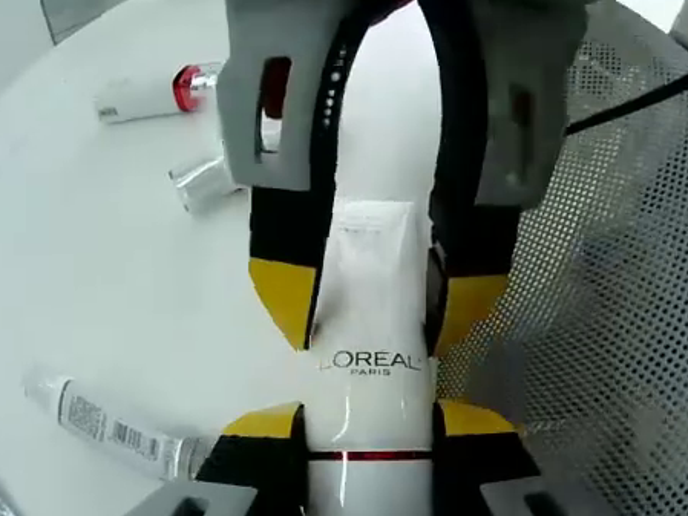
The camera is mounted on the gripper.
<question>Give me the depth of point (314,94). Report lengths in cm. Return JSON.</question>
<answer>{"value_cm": 6.7}</answer>
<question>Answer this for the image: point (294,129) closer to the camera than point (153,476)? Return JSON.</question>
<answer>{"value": true}</answer>
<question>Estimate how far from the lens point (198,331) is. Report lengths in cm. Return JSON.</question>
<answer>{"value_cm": 15.6}</answer>
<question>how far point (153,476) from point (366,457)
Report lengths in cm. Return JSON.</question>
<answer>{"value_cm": 10.1}</answer>
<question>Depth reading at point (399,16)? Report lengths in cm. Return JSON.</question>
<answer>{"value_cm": 40.1}</answer>
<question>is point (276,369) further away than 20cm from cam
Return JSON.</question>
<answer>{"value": false}</answer>
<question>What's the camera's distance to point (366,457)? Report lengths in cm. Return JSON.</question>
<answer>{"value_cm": 7.7}</answer>
